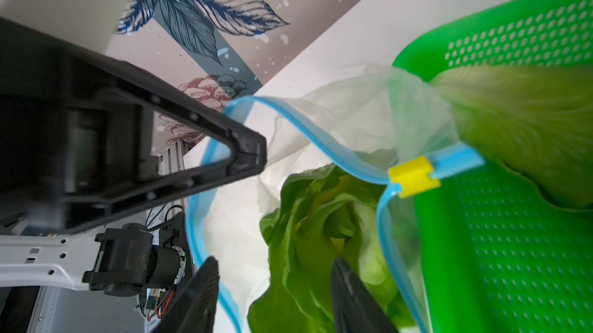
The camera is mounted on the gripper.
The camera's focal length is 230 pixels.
To grasp the bagged cabbage at column 522, row 109, the jaws have to slide right.
For the fingertips to be even with the bagged cabbage at column 522, row 109, the arm must advance 12.4cm.
From the wrist cam's viewpoint, getting the tool on the bagged cabbage at column 522, row 109 means going up.
